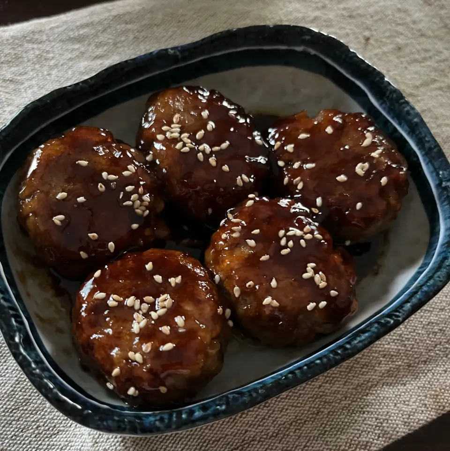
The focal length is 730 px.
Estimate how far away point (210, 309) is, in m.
0.226
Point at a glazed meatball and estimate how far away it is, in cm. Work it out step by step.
Position in the image: (151, 326)
Opposite edges: (106, 266), (198, 389)
Apparent size = √((198 - 106)² + (389 - 266)²) = 154 px
Actual size ≈ 4.7 cm
Distance = focal length · actual size / apparent size = 730 · 4.7 / 154 = 22.3 cm
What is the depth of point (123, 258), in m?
0.235
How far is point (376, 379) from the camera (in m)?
0.260
